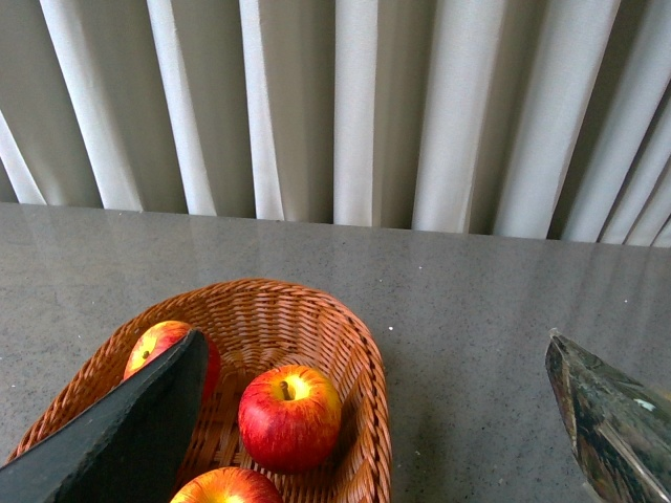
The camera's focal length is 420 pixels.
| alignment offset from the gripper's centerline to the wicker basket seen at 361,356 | right by 13 mm; down by 173 mm |
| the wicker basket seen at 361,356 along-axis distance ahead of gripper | 177 mm |
